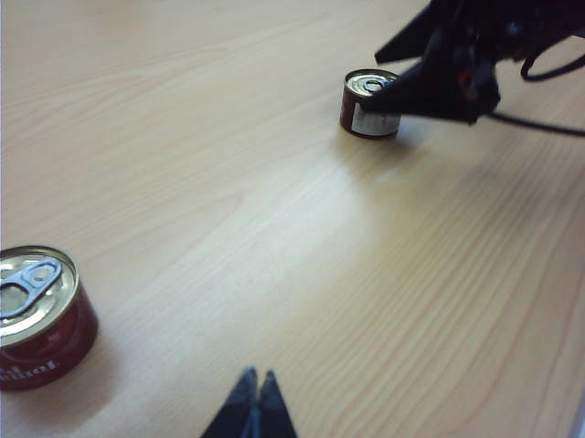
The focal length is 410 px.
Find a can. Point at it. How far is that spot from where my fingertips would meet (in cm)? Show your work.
Where the fingertips would meet: pixel (259, 386), depth ≈ 9.5 cm
Can: pixel (47, 315), depth ≈ 17.2 cm
Forward = object depth - fingertip depth = 17.2 - 9.5 = 7.7 cm
Right of the fingertips ≈ -9.5 cm
Down from the fingertips ≈ 0.2 cm
Total distance = √(forward² + right² + down²) = √(7.7² + (-9.5)² + 0.2²) = 12.2 cm
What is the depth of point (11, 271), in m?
0.185
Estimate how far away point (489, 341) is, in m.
0.217
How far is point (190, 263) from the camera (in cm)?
24.4
